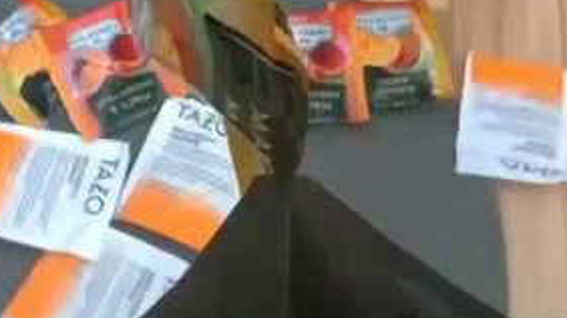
Depth-wise, which is further back, point (340, 290) or point (15, 71)? Reply in plain English.
Point (15, 71) sits farther back.
i need the depth for point (391, 49)
Reply in plain English.
Roughly 39.1 cm from the viewpoint.
Work out which of point (497, 115) and point (346, 316) is closer to the camera. Reply in plain English.
Point (346, 316), I think.
How much is the distance from point (346, 316) to point (135, 294)? Reply in plain English.
Somewhere around 26.8 cm.
What is the distance between the camera and point (135, 294)? Reply in plain English.
Estimated at 32.3 cm.
How far are point (497, 115) and point (391, 49) from each other? Reply in plain English.
Roughly 7.1 cm.
Give me the depth of point (121, 39). Reply in plain English.
Estimated at 37.2 cm.
What's the straight distance from point (121, 39) over to point (15, 71)? Reply in plain English.
Roughly 6.3 cm.
